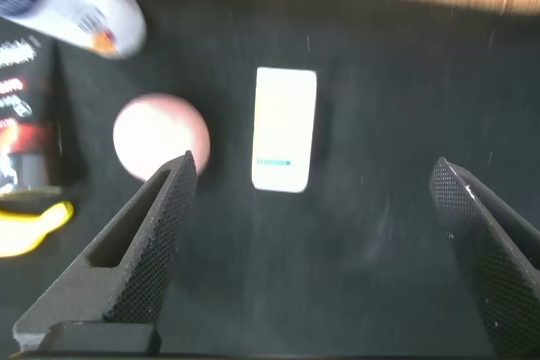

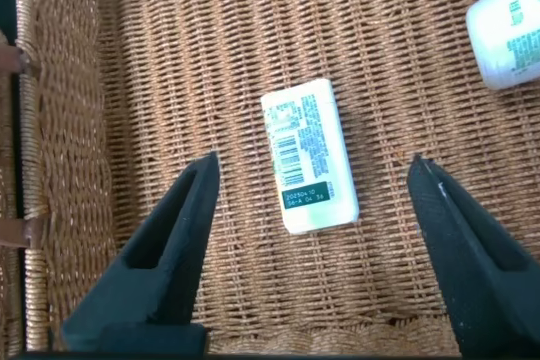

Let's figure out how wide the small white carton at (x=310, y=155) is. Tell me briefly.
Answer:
Somewhere near 4.1 cm.
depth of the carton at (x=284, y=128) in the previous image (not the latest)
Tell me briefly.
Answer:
Approximately 22.5 cm.
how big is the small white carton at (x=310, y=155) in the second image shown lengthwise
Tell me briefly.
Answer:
My estimate is 7.9 cm.
